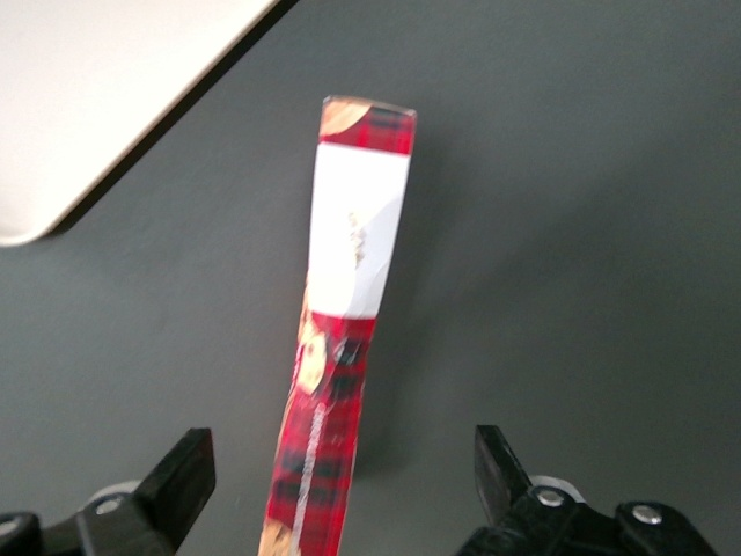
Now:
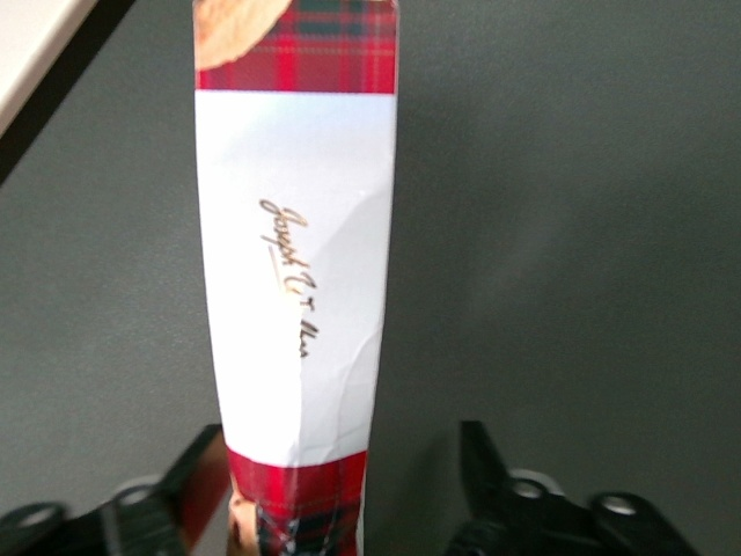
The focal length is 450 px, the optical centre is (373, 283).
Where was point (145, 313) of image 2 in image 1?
[238, 237]
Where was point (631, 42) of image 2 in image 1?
[544, 115]
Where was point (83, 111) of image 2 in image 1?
[216, 107]
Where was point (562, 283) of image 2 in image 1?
[489, 248]
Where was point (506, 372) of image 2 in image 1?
[451, 296]
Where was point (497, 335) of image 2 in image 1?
[448, 274]
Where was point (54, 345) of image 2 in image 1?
[177, 250]
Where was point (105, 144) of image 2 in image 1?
[227, 129]
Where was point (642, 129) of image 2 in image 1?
[544, 165]
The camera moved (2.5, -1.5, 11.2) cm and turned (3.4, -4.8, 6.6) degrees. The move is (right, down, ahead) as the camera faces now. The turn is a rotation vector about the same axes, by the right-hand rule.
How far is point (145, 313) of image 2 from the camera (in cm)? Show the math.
Match in image 1: (238, 237)
Lens distortion: small
Corrected for the turn = (238, 237) rotated by (-3.4, 4.8, -6.6) degrees = (276, 278)
Shift in x = 276 - 145 = 131 px
Pixels from centre = 276 - 373 = -97 px
Depth = (focal length * move right - pixels from centre * move ahead) / shift = (450 * 2.5 - (-97) * 11.2) / 131 = (1125 - (-1086.4)) / 131 = 2211.4 / 131 = 16.9 cm
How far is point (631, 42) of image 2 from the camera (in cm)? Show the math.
Match in image 1: (544, 115)
Lens distortion: small
Corrected for the turn = (544, 115) rotated by (-3.4, 4.8, -6.6) degrees = (565, 119)
Shift in y = 119 - 42 = 77 px
Pixels from centre = 119 - 283 = -164 px
Depth = (focal length * move down - pixels from centre * move ahead) / shift = (450 * (-1.5) - (-164) * 11.2) / 77 = (-675 - (-1836.8)) / 77 = 1161.8 / 77 = 15.1 cm
